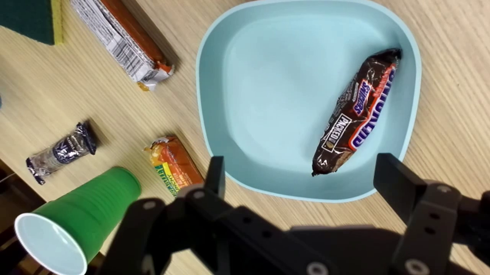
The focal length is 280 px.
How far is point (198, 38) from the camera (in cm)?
27.4
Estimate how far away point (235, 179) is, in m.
0.298
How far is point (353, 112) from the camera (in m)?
0.234
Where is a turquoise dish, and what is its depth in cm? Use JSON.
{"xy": [276, 83], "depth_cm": 26.9}
